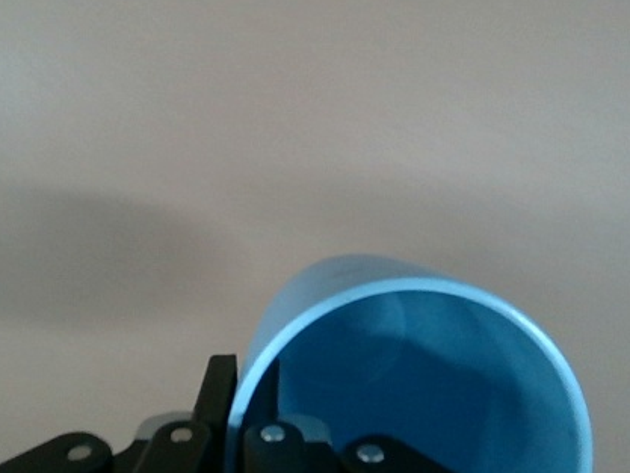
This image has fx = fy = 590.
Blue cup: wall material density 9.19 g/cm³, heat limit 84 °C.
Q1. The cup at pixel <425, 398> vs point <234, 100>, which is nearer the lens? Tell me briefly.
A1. The cup at pixel <425, 398> is in front.

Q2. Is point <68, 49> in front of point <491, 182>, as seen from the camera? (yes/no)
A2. yes

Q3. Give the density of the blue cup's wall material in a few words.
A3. 9.19 g/cm³

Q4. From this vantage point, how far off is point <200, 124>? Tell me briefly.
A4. Approximately 31.7 cm.

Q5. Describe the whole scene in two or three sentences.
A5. A blue, cup-like container is at the bottom right, with its open rim facing the camera. Black gripper parts with round metal fasteners are at the bottom edge, some of them reaching inside the container. The background is a plain greyish-beige surface with soft shadows.

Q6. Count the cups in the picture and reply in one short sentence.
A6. There is one cup.

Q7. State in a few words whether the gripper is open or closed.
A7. Partly open, around the cup's wall

